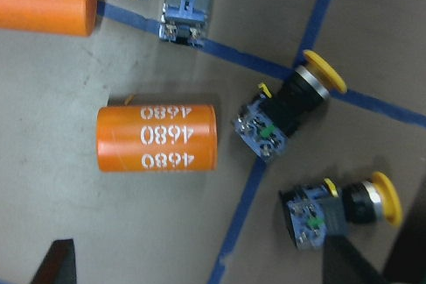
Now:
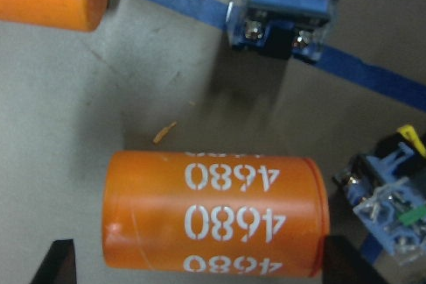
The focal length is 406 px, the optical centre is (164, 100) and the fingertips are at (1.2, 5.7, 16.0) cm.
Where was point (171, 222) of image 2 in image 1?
[133, 137]
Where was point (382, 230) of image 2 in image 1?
[252, 142]
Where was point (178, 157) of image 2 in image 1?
[137, 106]
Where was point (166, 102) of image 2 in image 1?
[130, 79]
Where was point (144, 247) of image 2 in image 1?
[120, 152]
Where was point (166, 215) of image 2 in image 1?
[131, 133]
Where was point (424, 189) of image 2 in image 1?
[270, 115]
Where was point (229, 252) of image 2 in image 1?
[165, 151]
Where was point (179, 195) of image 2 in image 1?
[137, 122]
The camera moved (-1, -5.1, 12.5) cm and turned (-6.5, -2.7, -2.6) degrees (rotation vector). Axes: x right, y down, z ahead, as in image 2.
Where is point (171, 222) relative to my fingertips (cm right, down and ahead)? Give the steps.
In image 1: (133, 137)
Lens distortion: small
Without the rotation = (133, 137) rotated by (6.5, 2.7, 2.6) degrees = (152, 90)
Shift in y = 90 - 222 = -132 px
Pixels from centre = 90 - 100 = -10 px
Depth = (focal length * move down - pixels from centre * move ahead) / shift = (406 * (-5.1) - (-10) * 12.5) / (-132) = (-2070.6 - (-125)) / (-132) = -1945.6 / (-132) = 14.7 cm
Right of the camera = (x - centre x) * depth / focal length = (171 - 164) * 14.7 / 406 = 0.3 cm
Down from the camera = (y - centre y) * depth / focal length = (222 - 100) * 14.7 / 406 = 4.4 cm
Offset = (right, down, depth) - fingertips = (0.3, 4.4, 14.7) - (1.2, 5.7, 16.0) = (-0.9, -1.3, -1.3) cm
Is that point where the fingertips would close? maybe
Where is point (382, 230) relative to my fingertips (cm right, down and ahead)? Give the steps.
In image 1: (252, 142)
Lens distortion: small
Without the rotation = (252, 142) rotated by (6.5, 2.7, 2.6) degrees = (271, 100)
Shift in y = 100 - 230 = -130 px
Pixels from centre = 100 - 100 = 0 px
Depth = (focal length * move down - pixels from centre * move ahead) / shift = (406 * (-5.1) - 0 * 12.5) / (-130) = (-2070.6 - 0) / (-130) = -2070.6 / (-130) = 15.9 cm
Right of the camera = (x - centre x) * depth / focal length = (382 - 164) * 15.9 / 406 = 8.5 cm
Down from the camera = (y - centre y) * depth / focal length = (230 - 100) * 15.9 / 406 = 5.1 cm
Offset = (right, down, depth) - fingertips = (8.5, 5.1, 15.9) - (1.2, 5.7, 16.0) = (7.3, -0.6, -0.1) cm
Is that point where the fingertips would close? no
